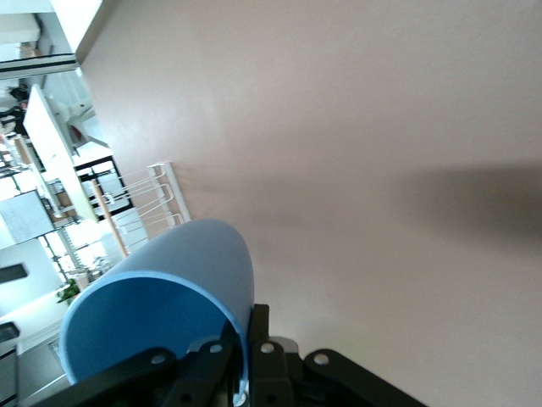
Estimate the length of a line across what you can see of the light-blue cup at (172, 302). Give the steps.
Real span ≈ 7.0 cm
Edge pixels: (78, 297), (251, 307)
Span in pixels = √((251 − 78)² + (307 − 297)²) = 173 px
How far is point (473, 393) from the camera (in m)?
0.40
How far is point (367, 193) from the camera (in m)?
0.40
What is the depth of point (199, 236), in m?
0.16
